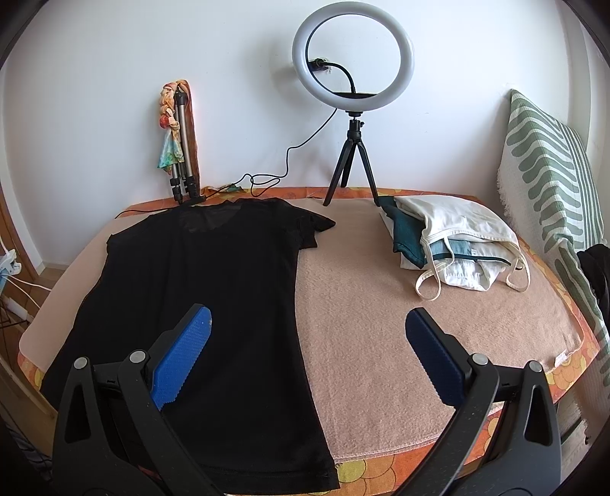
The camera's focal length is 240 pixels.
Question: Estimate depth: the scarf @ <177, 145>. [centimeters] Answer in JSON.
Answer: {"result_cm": 49.0}

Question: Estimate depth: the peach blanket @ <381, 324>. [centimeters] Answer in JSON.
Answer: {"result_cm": 27.2}

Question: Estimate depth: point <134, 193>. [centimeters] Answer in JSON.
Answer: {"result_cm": 62.8}

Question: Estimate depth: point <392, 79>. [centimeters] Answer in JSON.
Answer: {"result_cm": 45.8}

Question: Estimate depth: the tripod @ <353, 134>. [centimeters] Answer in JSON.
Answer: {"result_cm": 47.5}

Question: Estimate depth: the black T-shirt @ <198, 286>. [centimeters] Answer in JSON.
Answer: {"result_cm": 32.0}

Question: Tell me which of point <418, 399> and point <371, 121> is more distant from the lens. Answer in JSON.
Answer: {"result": "point <371, 121>"}

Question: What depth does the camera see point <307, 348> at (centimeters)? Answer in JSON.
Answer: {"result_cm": 24.8}

